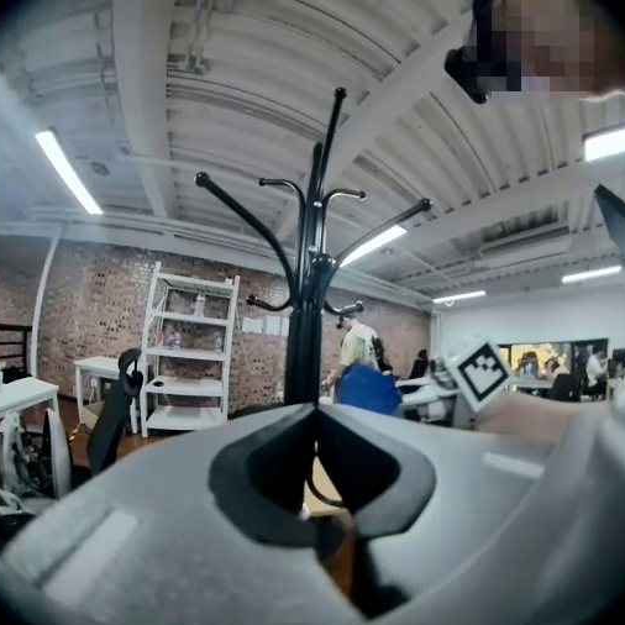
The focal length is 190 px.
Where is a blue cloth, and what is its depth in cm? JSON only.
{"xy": [367, 389], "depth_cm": 20.2}
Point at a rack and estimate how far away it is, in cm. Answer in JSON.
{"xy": [167, 415], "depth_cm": 172.7}
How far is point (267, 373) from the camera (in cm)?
265.6
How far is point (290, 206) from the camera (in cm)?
190.9
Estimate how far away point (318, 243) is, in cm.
29.9
